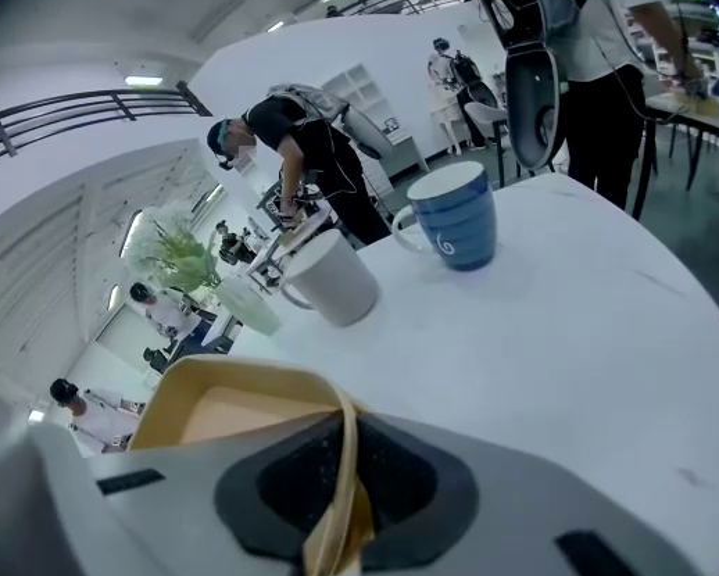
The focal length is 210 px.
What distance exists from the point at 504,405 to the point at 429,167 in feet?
11.755

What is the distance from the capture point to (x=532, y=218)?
20.6cm

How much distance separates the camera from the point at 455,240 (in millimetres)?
181

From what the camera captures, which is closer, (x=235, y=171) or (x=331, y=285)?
(x=331, y=285)

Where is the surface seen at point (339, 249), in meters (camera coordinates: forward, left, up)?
(0.214, 0.021, 0.040)

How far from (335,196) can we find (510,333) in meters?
1.213

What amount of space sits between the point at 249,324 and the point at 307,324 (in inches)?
4.53

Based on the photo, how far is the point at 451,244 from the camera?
0.609ft

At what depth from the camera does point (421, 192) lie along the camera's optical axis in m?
0.181

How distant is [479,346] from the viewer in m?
0.148

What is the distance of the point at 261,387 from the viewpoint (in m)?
0.127

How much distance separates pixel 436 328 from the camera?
183 mm

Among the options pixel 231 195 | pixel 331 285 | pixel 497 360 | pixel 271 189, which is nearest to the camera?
pixel 497 360

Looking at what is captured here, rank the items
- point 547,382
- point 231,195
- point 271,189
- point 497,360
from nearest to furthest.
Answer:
point 547,382
point 497,360
point 271,189
point 231,195

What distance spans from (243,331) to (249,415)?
0.382 m

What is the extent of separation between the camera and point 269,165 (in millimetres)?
3102

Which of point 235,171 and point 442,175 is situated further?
point 235,171

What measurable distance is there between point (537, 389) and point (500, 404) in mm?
27

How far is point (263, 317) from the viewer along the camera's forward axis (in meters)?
0.338

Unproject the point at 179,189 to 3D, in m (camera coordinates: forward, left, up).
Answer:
(3.106, 3.377, 1.976)

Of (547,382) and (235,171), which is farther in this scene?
(235,171)

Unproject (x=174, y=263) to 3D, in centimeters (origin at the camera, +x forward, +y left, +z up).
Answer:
(24.5, 26.7, 4.3)

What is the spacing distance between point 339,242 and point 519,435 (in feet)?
0.719
